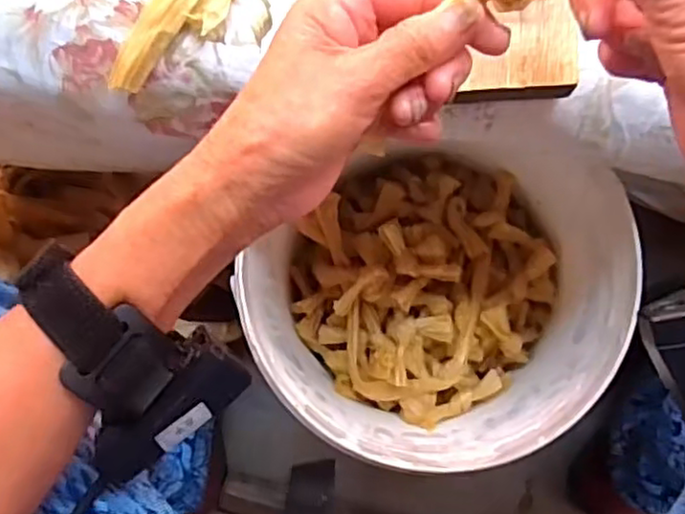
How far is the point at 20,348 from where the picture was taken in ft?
0.773

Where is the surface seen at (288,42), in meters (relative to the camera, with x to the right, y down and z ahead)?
(-0.020, -0.079, 0.249)

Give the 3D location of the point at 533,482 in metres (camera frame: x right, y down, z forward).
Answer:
(0.190, 0.224, 0.679)

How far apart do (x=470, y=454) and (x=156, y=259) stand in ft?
0.930

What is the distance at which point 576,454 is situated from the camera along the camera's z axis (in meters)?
0.671

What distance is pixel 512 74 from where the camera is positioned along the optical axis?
0.332 m

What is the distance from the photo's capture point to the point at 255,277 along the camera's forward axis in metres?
0.477

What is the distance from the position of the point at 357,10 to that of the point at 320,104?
0.149 feet

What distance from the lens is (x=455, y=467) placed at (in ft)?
1.415

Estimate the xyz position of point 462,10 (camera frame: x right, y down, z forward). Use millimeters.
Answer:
(45, -92, 254)

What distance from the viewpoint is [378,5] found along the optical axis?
261 millimetres

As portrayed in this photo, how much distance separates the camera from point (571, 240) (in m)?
0.543

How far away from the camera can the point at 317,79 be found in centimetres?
24.2

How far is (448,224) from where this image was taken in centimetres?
59.1
